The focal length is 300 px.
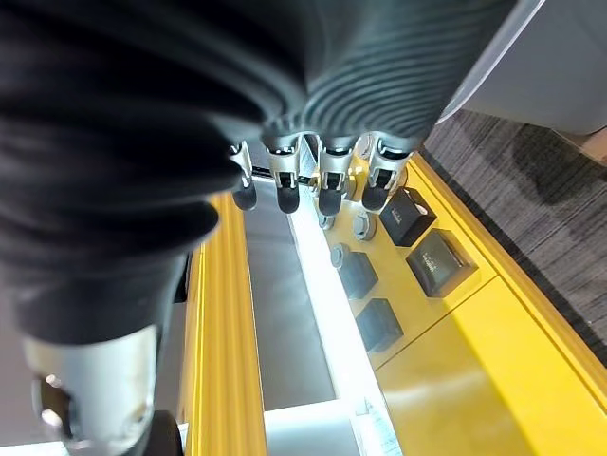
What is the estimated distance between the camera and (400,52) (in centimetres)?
6.5

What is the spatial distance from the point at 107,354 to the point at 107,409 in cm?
2.2

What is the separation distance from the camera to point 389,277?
0.770m

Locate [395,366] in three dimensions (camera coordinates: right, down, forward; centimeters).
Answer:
(26.0, 30.2, 73.6)

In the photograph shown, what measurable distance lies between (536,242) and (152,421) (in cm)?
75.7

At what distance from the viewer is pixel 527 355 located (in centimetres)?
48.5

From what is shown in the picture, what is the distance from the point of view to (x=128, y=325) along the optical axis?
3.16 inches

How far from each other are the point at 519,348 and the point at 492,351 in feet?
0.152

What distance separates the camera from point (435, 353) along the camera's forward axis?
63.3 cm

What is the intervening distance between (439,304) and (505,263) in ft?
0.487

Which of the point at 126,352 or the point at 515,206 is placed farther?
the point at 515,206

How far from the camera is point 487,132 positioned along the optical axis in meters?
0.738

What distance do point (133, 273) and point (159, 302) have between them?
1.6 centimetres

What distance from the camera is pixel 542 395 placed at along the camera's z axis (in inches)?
18.16

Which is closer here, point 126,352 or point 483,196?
point 126,352

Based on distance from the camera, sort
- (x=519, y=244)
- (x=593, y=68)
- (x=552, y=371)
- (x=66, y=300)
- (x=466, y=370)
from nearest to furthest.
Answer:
1. (x=66, y=300)
2. (x=593, y=68)
3. (x=552, y=371)
4. (x=466, y=370)
5. (x=519, y=244)

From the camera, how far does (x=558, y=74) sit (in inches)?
13.35

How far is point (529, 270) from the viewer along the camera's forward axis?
2.087 feet

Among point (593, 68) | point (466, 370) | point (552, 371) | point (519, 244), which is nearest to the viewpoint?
point (593, 68)

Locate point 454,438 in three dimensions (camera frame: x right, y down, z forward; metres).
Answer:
(0.316, 0.374, 0.572)

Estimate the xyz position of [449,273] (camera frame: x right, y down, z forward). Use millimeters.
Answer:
(308, 57, 580)

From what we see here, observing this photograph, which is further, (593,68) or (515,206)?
(515,206)

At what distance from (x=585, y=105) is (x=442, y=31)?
1.646 feet
